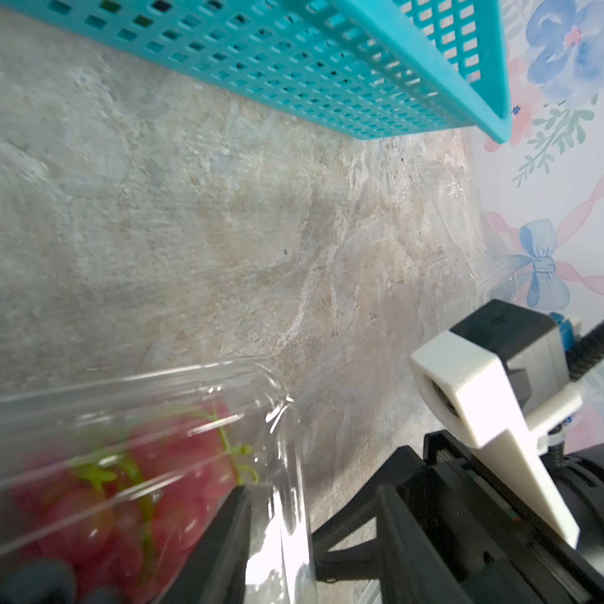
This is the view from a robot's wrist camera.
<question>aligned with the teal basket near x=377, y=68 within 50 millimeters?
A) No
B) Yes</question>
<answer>A</answer>
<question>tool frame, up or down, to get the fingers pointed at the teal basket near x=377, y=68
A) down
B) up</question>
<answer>B</answer>
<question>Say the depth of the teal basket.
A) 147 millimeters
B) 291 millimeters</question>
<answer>A</answer>
